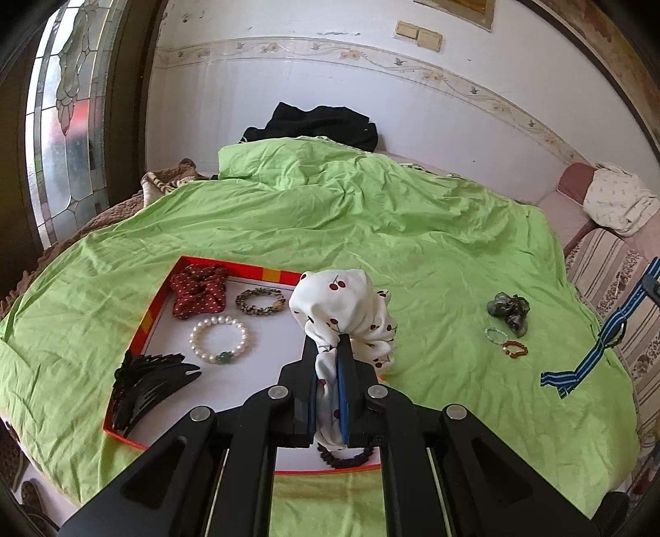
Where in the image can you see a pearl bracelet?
[219,339]

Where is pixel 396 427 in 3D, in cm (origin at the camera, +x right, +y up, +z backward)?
(2.0, -4.3, -6.2)

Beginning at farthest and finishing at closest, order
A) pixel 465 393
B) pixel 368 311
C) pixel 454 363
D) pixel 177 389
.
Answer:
1. pixel 454 363
2. pixel 465 393
3. pixel 177 389
4. pixel 368 311

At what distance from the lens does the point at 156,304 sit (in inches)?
10.02

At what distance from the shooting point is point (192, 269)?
30.3 cm

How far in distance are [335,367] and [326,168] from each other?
0.624 metres

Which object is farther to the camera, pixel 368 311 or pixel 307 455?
pixel 307 455

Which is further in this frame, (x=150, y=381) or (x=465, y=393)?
(x=465, y=393)

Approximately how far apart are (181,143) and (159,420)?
1.101 metres

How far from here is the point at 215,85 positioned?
71.7 cm

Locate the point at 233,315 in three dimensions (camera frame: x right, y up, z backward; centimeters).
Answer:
(-11.8, -4.9, -29.8)

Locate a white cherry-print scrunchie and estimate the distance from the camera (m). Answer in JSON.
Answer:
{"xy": [343, 305], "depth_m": 0.108}

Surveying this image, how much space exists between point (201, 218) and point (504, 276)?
0.768 m

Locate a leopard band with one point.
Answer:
[261,301]

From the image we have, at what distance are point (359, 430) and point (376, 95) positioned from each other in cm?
95.5

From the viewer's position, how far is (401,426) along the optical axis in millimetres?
62

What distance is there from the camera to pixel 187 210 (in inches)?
19.02

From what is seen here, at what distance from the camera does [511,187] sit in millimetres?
818

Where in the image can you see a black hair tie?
(345, 455)

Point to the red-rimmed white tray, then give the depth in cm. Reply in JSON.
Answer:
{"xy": [159, 307], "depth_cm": 26.0}

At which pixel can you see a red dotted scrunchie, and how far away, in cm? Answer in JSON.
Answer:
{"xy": [198, 290], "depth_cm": 28.3}

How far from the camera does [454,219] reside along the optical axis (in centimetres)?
60.2

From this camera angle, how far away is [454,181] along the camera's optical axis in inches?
23.90
